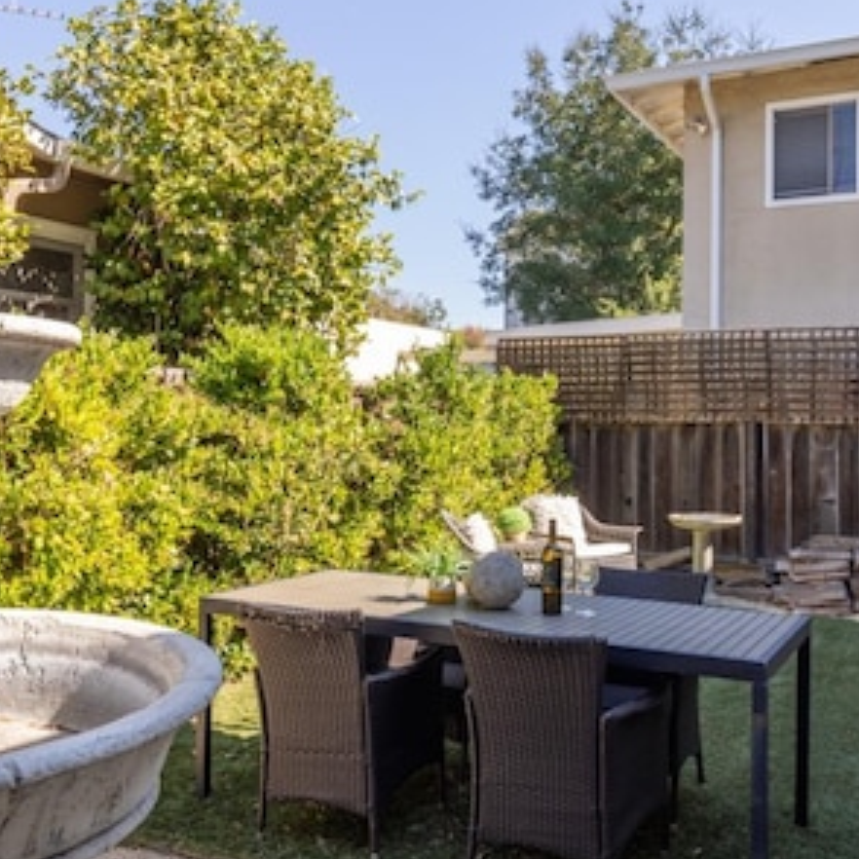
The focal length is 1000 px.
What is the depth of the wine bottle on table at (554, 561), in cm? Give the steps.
Edge pixels: (554, 520), (551, 616)
Physical size ≈ 38.7 cm
Size in pixels = √((554 − 551)² + (616 − 520)²) = 96 px
Depth = focal length × physical size ÷ size in pixels = 1000 × 38.7 ÷ 96 = 403.1 cm
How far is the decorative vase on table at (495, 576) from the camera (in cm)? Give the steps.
Edge pixels: (499, 548), (499, 611)
Physical size ≈ 25.3 cm
Size in pixels = 611 − 548 = 63 px
Depth = focal length × physical size ÷ size in pixels = 1000 × 25.3 ÷ 63 = 401.6 cm
